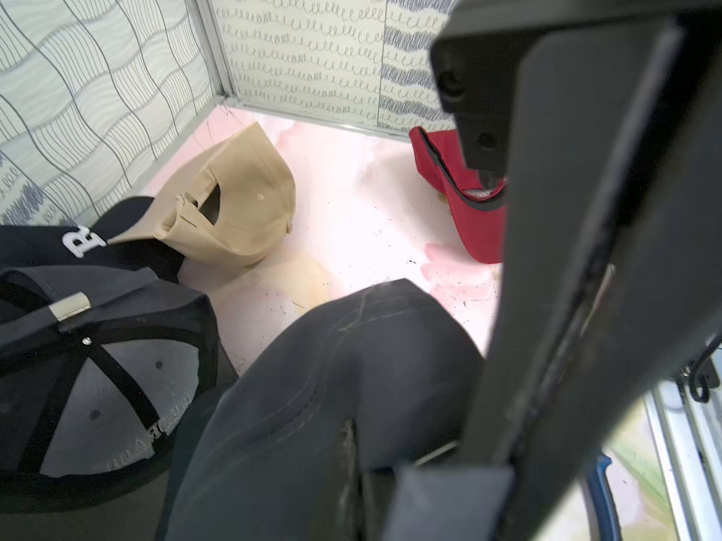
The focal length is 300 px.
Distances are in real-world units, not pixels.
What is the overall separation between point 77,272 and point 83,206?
25.6 cm

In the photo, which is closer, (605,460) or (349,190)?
(605,460)

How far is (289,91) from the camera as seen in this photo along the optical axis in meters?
0.645

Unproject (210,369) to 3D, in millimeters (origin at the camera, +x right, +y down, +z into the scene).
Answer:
(-138, 85, 281)

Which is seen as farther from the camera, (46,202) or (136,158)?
(136,158)

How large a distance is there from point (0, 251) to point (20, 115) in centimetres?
16.9

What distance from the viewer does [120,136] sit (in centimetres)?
45.9

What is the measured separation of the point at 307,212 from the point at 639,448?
46.8 cm

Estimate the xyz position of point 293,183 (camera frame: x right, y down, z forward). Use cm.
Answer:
(-9.8, -12.0, 44.0)

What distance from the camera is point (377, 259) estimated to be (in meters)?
0.423

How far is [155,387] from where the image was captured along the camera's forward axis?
0.324m

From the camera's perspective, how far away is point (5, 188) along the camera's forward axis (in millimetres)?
340

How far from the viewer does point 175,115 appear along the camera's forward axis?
0.556 m

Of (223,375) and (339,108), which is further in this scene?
(339,108)

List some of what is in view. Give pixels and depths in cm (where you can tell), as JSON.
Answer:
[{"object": "dark grey baseball cap", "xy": [331, 374]}, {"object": "beige cap", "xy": [238, 205], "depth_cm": 42.3}, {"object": "white letter", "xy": [82, 241], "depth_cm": 36.2}, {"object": "silver buckle", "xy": [70, 306], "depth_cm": 22.4}, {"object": "upturned black cap", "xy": [73, 398], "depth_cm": 29.3}]

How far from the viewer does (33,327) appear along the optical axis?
0.686 ft

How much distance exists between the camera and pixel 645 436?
32.1 centimetres

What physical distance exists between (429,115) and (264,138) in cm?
35.7
